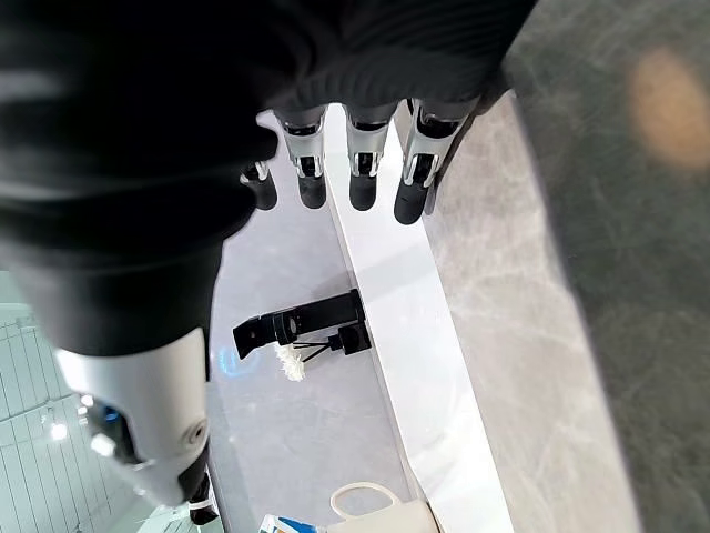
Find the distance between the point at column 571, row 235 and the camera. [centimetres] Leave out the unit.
9.1

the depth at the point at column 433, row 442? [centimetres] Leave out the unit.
42.3

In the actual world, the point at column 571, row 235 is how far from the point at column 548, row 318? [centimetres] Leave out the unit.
2.4

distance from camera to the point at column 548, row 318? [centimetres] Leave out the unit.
10.1

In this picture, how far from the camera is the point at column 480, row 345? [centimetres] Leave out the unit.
14.6

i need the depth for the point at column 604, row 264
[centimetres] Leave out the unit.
9.1

